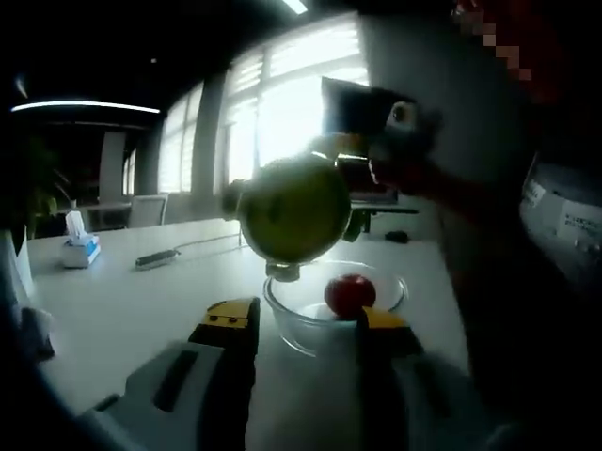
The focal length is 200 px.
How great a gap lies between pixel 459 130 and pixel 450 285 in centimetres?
115.0

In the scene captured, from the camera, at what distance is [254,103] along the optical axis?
73.05 inches

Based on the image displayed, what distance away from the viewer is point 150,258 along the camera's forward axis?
35.5cm

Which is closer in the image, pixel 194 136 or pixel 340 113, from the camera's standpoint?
pixel 340 113

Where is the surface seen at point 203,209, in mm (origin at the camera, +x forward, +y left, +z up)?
(2292, 1302, 101)

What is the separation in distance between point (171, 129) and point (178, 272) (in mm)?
4013

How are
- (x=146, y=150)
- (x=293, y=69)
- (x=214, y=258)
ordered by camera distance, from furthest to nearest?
1. (x=146, y=150)
2. (x=293, y=69)
3. (x=214, y=258)

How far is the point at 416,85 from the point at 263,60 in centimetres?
172.8

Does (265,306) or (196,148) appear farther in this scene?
(196,148)

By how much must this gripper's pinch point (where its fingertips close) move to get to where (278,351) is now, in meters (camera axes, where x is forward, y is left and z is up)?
(0.053, 0.027, -0.095)

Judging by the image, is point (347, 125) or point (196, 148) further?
point (196, 148)

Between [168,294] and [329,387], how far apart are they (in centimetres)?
28.2

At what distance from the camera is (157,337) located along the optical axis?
0.153m

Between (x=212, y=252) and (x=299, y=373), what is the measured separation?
0.453 m

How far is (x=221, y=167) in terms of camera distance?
85.82 inches

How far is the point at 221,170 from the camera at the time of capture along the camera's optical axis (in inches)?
86.10

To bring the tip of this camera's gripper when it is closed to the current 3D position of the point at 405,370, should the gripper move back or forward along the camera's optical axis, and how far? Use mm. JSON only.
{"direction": "back", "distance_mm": 75}

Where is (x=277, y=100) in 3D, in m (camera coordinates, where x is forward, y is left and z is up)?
(1.703, 0.278, 1.149)

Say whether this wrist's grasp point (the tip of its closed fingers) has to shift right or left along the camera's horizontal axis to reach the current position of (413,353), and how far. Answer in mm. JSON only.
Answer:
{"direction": "right", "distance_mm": 46}

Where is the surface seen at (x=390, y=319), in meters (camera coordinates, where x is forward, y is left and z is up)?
(0.089, -0.045, -0.055)

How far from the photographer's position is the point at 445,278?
0.348 meters

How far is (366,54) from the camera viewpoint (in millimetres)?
1194

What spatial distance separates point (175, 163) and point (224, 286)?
3.468m

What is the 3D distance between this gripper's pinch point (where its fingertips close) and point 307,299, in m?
0.163

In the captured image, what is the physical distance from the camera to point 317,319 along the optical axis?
0.511ft

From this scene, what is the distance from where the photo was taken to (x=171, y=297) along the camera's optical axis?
251 millimetres

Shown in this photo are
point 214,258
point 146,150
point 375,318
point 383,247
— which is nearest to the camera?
point 375,318
